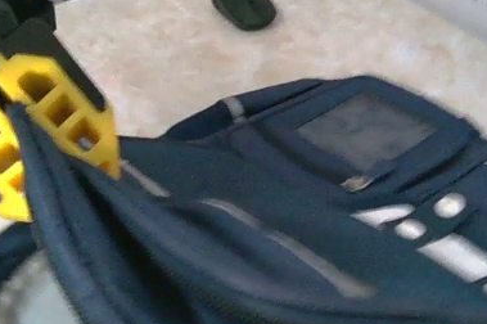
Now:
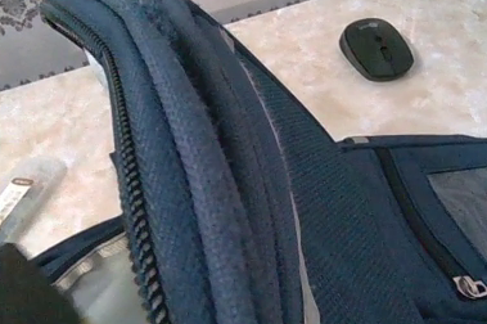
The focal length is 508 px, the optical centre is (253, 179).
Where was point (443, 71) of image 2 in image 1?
[301, 19]
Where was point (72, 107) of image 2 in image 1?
out of view
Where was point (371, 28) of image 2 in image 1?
out of view
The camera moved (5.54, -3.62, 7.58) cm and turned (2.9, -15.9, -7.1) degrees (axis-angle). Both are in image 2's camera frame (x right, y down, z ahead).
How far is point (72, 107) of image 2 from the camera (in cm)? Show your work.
In image 1: out of view, so can't triangulate
Depth ≈ 55.5 cm
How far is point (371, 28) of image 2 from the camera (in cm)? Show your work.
In image 1: out of view, so can't triangulate
Depth ≈ 53.1 cm
